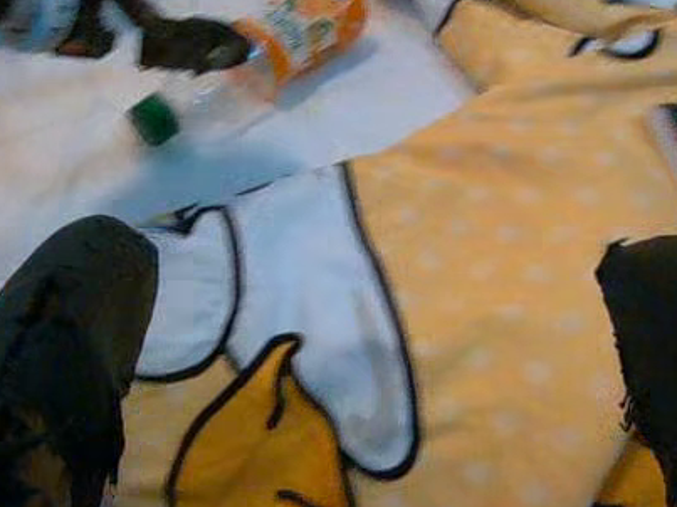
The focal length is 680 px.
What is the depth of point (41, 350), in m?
0.068
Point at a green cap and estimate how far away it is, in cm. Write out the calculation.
Location: (153, 120)
Edge pixels: (142, 101), (167, 139)
Size in the image = sqrt((167 - 142)^2 + (139 - 101)^2) = 45 px
Real size ≈ 2.7 cm
Depth = focal length * real size / size in the image = 680 * 2.7 / 45 = 40.8 cm
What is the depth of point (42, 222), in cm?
40.1
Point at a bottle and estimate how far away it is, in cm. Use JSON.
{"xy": [314, 19], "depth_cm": 44.4}
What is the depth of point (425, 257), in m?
0.346
